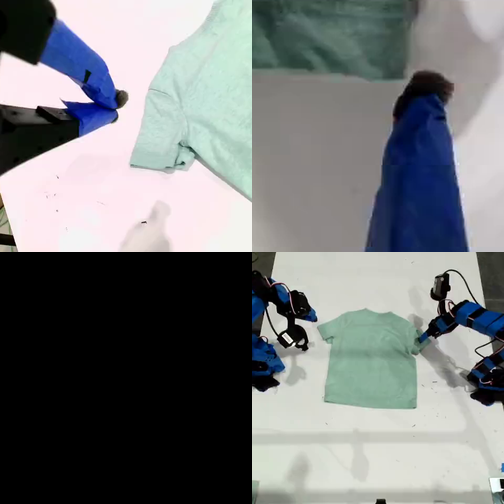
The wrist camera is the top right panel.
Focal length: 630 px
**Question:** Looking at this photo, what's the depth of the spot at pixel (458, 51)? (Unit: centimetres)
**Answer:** 20.4cm

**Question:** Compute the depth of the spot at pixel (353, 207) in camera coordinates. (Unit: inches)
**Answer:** 9.5in

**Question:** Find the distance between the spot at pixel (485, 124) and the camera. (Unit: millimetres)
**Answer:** 214mm

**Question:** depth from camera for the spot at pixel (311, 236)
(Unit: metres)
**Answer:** 0.251m

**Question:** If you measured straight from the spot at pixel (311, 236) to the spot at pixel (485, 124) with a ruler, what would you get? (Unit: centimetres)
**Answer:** 8.6cm

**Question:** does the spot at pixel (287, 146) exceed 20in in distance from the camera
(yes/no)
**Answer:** no

